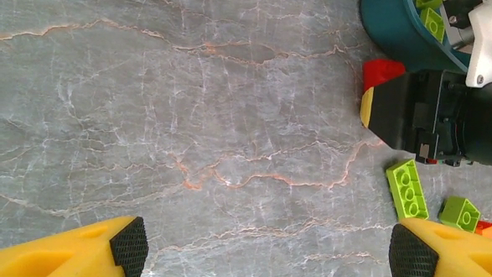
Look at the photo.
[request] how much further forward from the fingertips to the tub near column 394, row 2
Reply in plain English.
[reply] The fingertips would draw even with the tub near column 394, row 2 after a forward move of 22.0 centimetres.
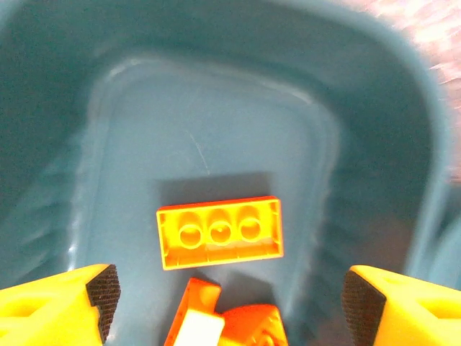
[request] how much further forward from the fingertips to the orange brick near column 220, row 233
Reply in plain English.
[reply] The fingertips would draw even with the orange brick near column 220, row 233 after a forward move of 5.5 centimetres.
